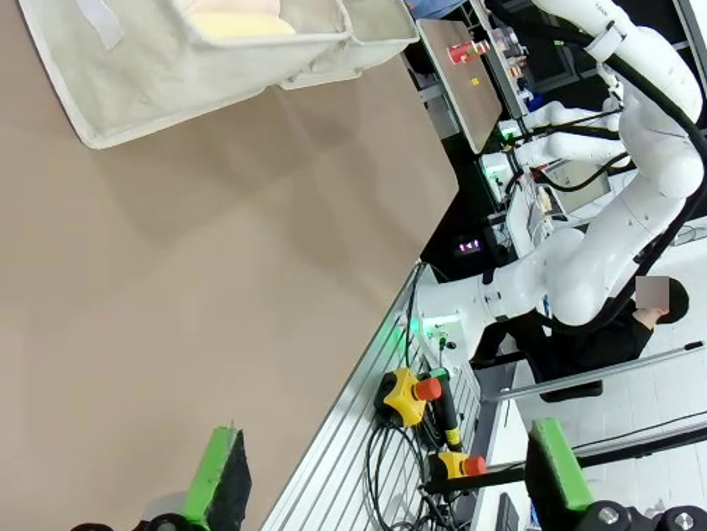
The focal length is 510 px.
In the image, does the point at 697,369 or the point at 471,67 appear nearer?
the point at 471,67

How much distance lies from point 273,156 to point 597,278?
61.7cm

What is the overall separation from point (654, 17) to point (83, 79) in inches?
177.33

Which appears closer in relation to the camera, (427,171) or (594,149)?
(427,171)

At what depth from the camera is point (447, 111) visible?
2015mm

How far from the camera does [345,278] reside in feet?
2.00

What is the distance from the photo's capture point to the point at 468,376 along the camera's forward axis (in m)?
1.24

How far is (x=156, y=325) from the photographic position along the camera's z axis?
1.187 feet

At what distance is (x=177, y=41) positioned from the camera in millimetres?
288

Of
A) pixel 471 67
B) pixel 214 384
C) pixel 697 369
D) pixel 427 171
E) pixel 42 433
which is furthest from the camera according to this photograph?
pixel 697 369

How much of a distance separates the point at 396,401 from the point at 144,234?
57.7 centimetres

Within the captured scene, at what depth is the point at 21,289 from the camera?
27.5 cm

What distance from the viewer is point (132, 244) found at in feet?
1.19

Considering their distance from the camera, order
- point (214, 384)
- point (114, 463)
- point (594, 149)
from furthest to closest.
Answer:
point (594, 149) > point (214, 384) > point (114, 463)

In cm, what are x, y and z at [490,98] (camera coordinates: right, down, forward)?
(73.5, -91.4, 259.6)

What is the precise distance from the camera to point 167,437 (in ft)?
1.10

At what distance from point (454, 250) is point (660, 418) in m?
1.78

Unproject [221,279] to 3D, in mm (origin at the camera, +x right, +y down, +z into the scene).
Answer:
(-116, 12, 436)

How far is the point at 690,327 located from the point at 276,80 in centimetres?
379.4

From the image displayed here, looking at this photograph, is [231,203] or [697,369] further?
[697,369]

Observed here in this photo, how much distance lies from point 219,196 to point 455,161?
1633 mm

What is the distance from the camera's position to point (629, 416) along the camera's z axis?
2.88m

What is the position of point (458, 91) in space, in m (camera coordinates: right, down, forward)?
(0.425, -0.720, 1.983)
